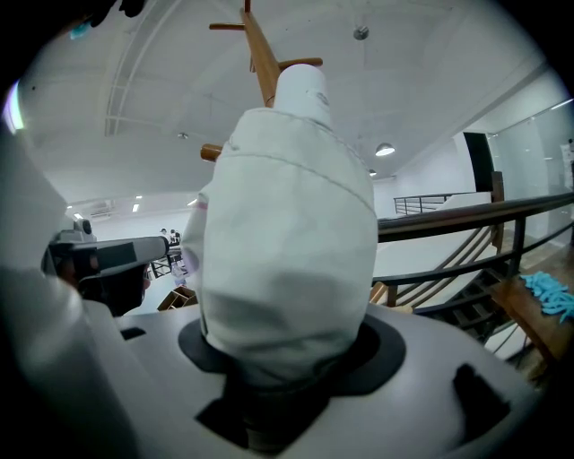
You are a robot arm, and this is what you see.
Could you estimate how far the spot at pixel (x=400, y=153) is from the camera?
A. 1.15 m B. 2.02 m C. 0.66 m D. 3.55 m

D.

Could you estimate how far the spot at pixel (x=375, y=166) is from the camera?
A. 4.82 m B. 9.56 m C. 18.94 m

A.

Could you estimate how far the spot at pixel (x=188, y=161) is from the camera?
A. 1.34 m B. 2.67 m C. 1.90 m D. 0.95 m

B.

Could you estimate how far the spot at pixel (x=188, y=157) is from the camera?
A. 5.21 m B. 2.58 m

B.

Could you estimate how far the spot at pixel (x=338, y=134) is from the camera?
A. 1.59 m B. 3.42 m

B.

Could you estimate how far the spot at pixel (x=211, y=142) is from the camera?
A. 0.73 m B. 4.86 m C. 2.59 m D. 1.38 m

C.

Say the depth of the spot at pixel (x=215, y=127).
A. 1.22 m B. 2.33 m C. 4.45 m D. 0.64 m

B.

